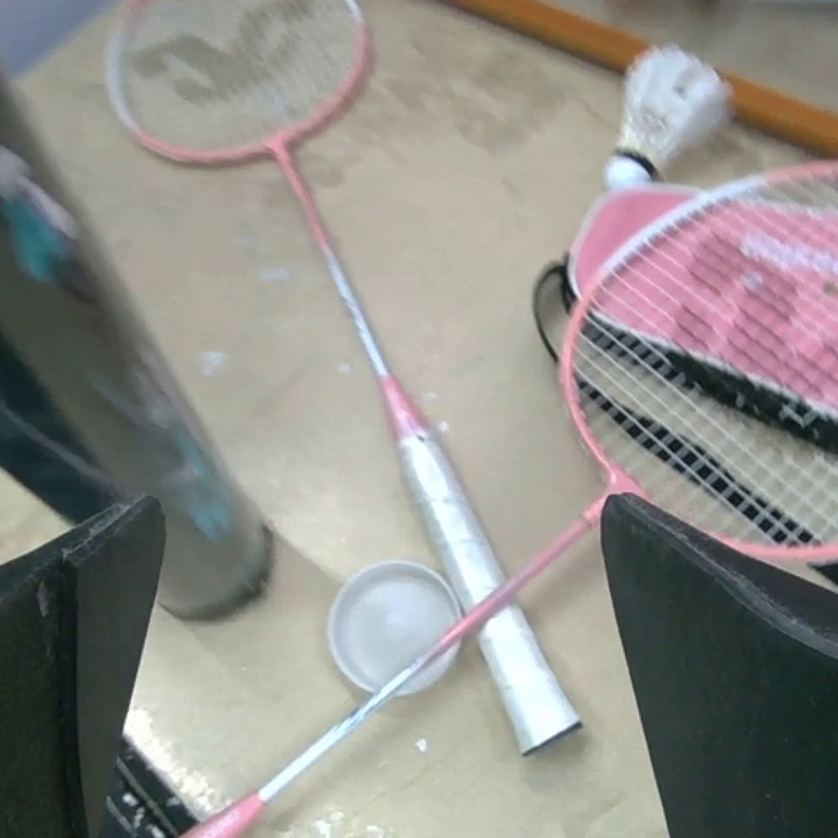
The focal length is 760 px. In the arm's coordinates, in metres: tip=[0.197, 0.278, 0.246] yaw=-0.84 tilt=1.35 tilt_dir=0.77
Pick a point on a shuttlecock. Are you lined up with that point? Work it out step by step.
Shuttlecock: pixel (676, 95)
Spot straight below the gripper: (475, 679)
Gap right in the picture ≈ 0.134 m
Gap up in the picture ≈ 0.313 m
Picture right, in the arm's axes = (cos(yaw), sin(yaw)) = (cos(-0.84), sin(-0.84)) = (0.667, -0.745)
Picture up, in the arm's axes = (-sin(yaw), cos(yaw)) = (0.745, 0.667)
Move = gap right × picture right + gap up × picture up = 0.134 × (0.667, -0.745) + 0.313 × (0.745, 0.667) = (0.323, 0.109) m
Goal = tip + move = (0.197, 0.278) + (0.323, 0.109) = (0.520, 0.387) m
Distance to move = √(0.323² + 0.109²) = 0.341 m
Lined up (within 0.02 m)? 0.341 ≥ 0.02, so no
